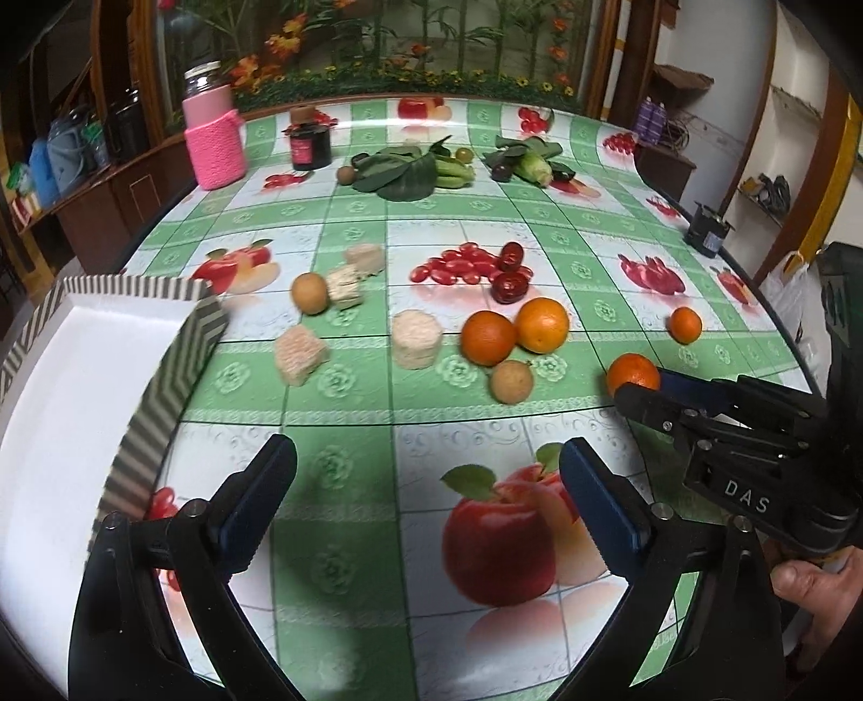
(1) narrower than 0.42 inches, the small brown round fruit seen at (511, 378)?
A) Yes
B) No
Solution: B)
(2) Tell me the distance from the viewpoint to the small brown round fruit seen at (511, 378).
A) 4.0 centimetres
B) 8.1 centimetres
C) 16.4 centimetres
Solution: C)
